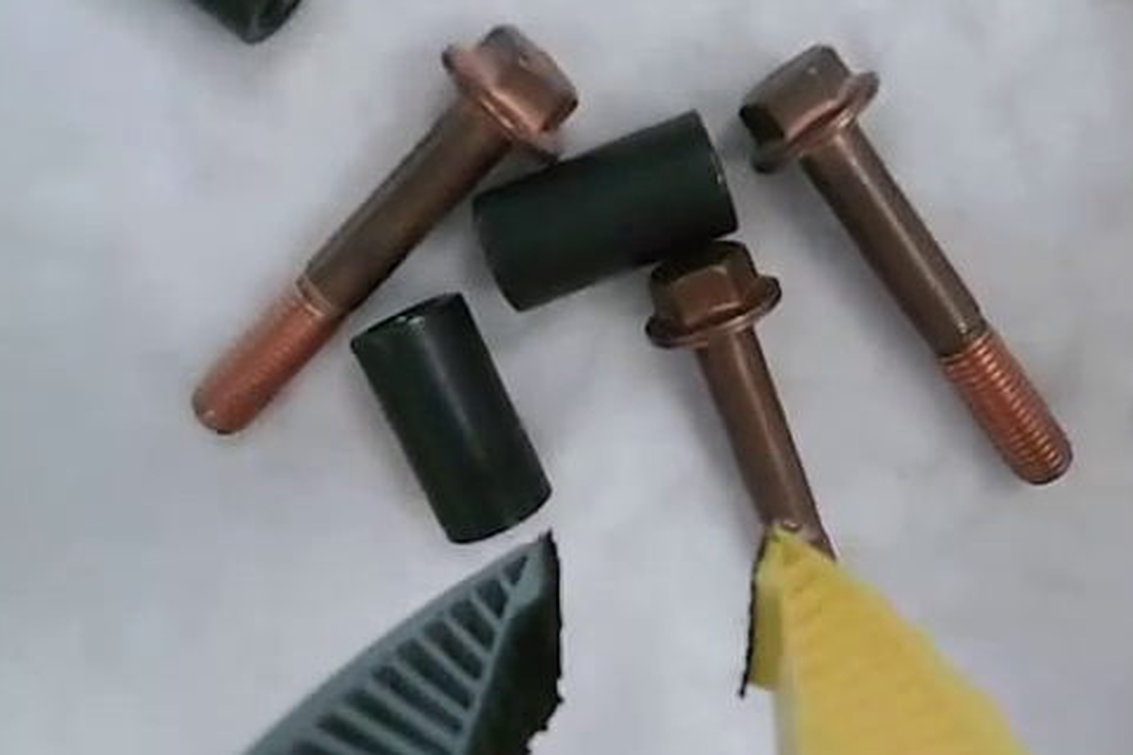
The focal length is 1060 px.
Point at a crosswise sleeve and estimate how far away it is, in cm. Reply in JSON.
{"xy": [603, 211], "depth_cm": 15.4}
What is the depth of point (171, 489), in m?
0.18
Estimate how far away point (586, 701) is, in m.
0.19
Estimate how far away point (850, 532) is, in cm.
17.9
